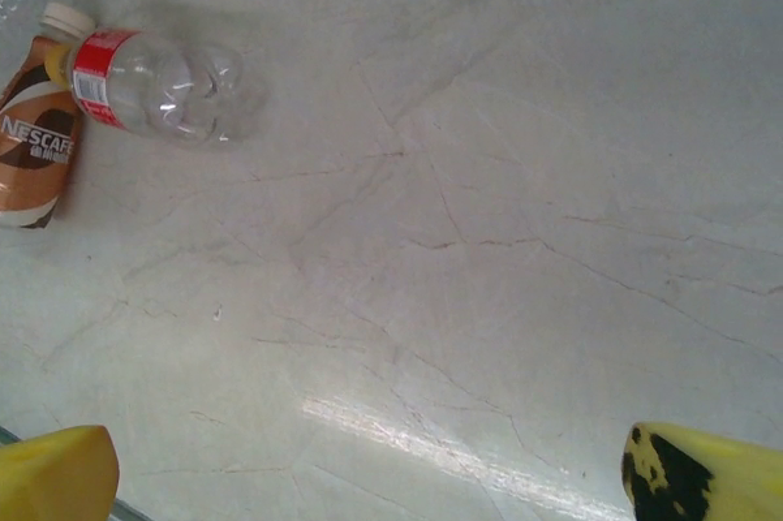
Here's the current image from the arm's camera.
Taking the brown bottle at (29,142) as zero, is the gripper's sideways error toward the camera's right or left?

right

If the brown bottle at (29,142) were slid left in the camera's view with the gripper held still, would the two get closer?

no

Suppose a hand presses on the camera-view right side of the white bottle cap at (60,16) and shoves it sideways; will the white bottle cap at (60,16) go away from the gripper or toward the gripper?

away from the gripper

